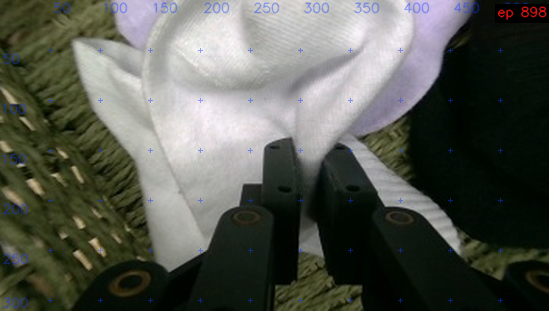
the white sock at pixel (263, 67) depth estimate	9.6 centimeters.
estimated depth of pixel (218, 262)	6.2 centimeters.
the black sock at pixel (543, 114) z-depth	10.4 centimeters.
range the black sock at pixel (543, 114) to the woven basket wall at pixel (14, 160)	16.7 centimeters.
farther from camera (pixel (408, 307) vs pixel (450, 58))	Pixel (450, 58).
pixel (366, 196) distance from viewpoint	7.9 centimeters.
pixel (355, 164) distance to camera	9.3 centimeters.
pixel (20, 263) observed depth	8.9 centimeters.
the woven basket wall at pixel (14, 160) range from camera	10.7 centimeters.
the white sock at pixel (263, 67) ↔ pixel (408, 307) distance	6.9 centimeters.
